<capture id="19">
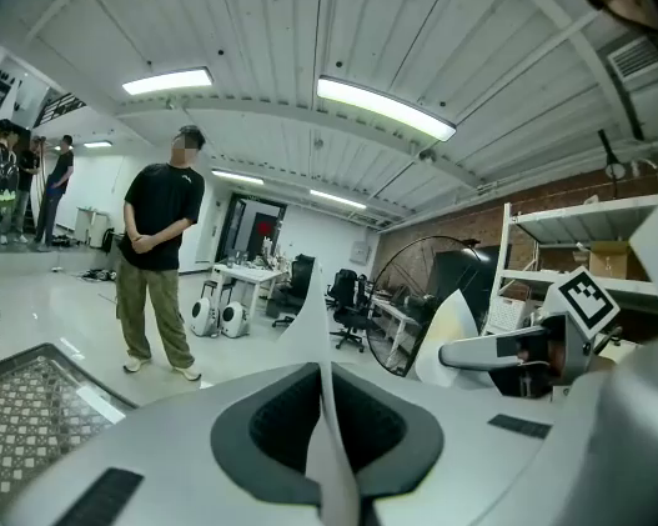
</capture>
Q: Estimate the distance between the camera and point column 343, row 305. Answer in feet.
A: roughly 9.4 feet
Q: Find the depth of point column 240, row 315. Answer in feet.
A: roughly 6.6 feet
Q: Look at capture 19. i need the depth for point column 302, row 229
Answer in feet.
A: roughly 15.3 feet
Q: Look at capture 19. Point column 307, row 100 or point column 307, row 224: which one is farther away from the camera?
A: point column 307, row 224
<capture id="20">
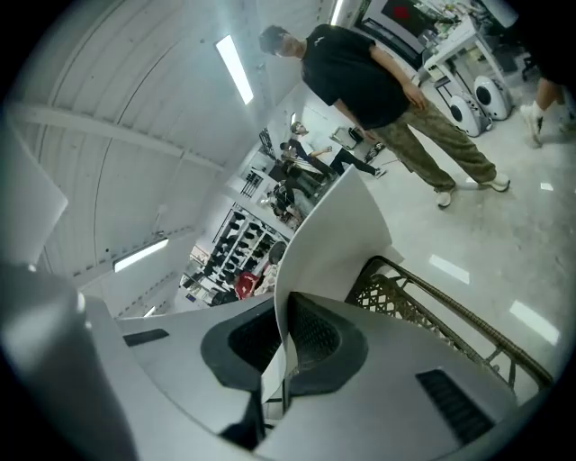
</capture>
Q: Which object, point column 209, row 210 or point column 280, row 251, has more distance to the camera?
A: point column 209, row 210
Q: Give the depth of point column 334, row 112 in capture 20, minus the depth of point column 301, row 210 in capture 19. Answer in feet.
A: -5.3 feet
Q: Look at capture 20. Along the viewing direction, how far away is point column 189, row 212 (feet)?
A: roughly 9.6 feet
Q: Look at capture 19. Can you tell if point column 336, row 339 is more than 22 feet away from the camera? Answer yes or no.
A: no
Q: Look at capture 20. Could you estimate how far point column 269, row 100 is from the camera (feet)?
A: roughly 8.0 feet
